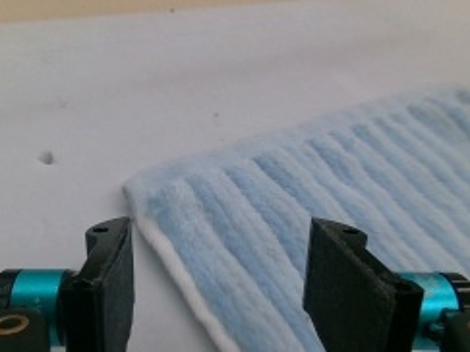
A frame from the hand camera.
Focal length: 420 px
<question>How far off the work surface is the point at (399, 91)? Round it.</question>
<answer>0 centimeters</answer>
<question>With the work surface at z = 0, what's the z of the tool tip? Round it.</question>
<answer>3 centimeters</answer>
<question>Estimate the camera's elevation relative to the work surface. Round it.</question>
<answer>12 centimeters</answer>
